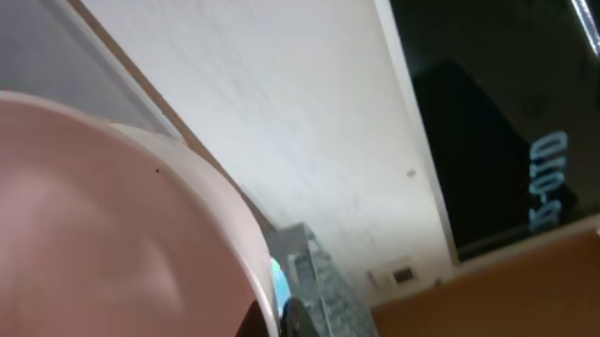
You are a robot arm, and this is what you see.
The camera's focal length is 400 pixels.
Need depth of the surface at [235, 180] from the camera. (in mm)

About 802 mm.

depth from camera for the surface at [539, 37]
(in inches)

About 28.0 in.

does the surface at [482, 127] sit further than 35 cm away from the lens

Yep.

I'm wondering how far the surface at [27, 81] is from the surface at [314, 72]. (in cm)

About 43.5 cm.

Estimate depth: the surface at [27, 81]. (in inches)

About 12.6 in.

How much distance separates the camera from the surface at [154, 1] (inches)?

About 21.2 in.

